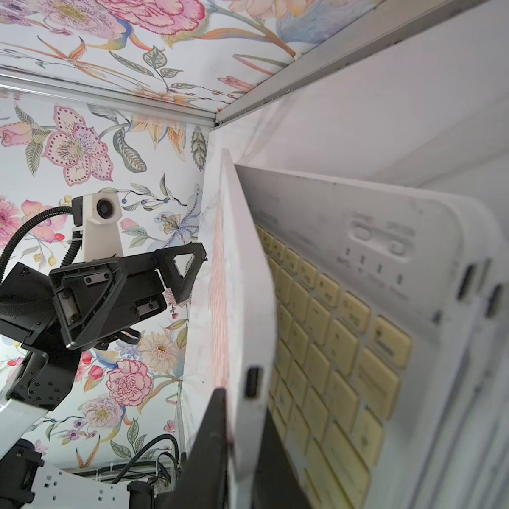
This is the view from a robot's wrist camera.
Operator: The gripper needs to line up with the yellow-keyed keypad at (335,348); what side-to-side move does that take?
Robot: 3.7 cm to the right.
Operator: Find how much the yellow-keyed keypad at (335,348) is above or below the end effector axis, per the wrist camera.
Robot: 0.6 cm up.
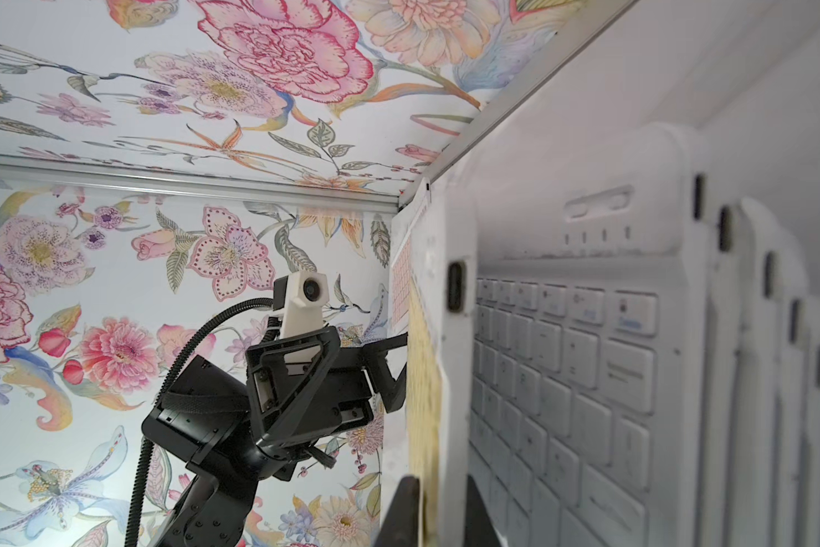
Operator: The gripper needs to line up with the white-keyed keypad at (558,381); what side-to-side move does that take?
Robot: 3.9 cm to the right.
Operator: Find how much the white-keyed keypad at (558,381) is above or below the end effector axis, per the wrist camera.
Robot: 1.0 cm up.
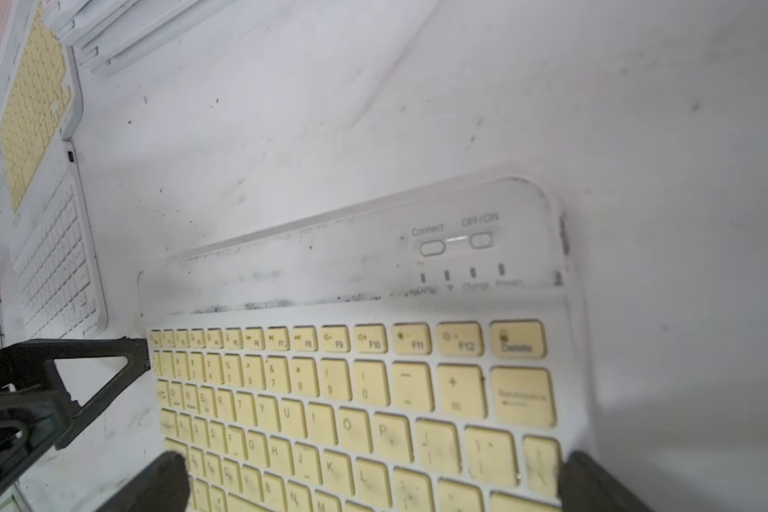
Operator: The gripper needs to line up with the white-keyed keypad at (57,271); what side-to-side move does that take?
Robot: 29.3 cm to the left.
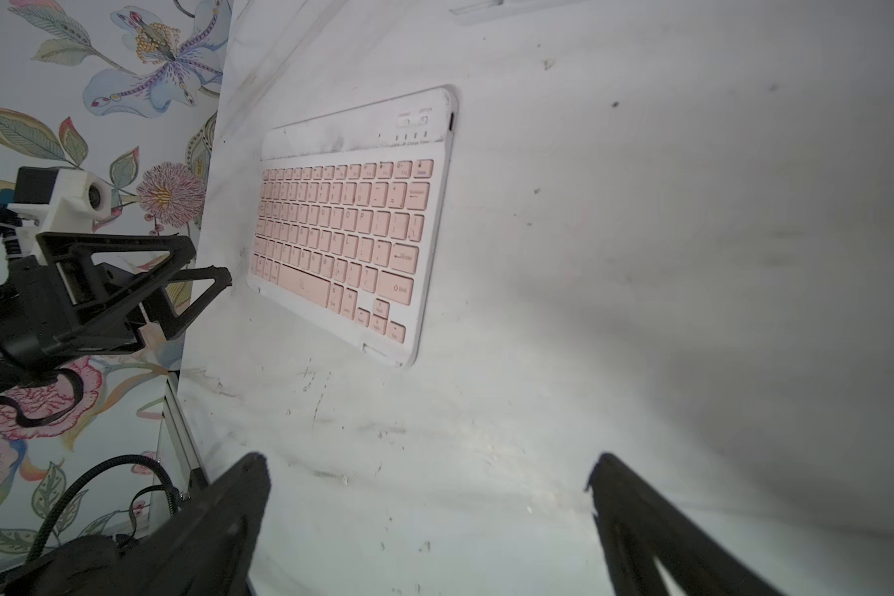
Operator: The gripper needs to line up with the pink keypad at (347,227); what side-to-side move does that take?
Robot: 6.0 cm to the left.
